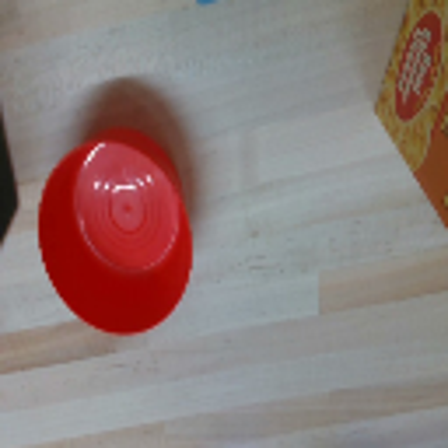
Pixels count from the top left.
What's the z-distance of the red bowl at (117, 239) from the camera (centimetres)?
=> 35.0 centimetres.
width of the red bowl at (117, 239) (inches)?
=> 4.2 inches.
